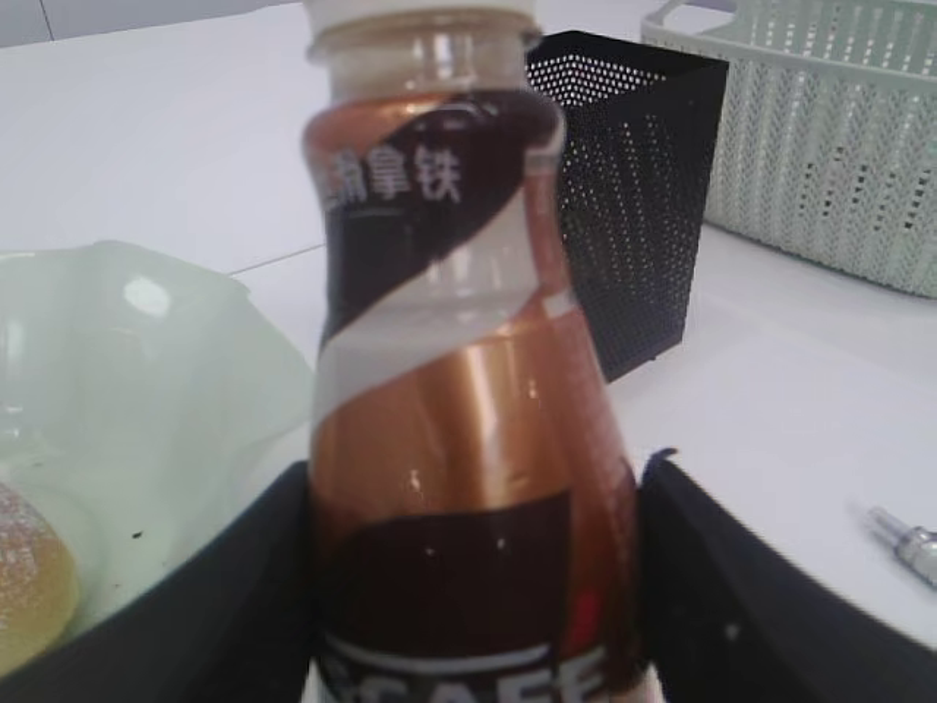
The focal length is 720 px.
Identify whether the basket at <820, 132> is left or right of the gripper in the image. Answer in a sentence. For alignment with the basket at <820, 132>, the direction of travel is right.
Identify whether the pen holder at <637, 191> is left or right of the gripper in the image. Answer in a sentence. For alignment with the pen holder at <637, 191>, the direction of travel is right.
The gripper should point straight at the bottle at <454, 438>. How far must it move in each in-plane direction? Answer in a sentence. In the wrist camera view, aligning the jaws with the bottle at <454, 438> takes a move of 0.4 cm left and 3.0 cm up.
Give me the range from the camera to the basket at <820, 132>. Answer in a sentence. The z-distance from the camera to the basket at <820, 132> is 30.2 cm.
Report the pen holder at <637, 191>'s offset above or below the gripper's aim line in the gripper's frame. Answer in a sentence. In the gripper frame, the vertical correction needed to align with the pen holder at <637, 191> is 3.2 cm up.
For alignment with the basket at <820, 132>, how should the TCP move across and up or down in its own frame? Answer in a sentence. In the gripper's own frame, pointing the fingers straight at the basket at <820, 132> calls for a shift of 14.2 cm right and 4.0 cm up.
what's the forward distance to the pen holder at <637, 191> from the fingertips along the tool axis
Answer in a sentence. The approach-axis offset between the TCP and the pen holder at <637, 191> is 12.4 cm.
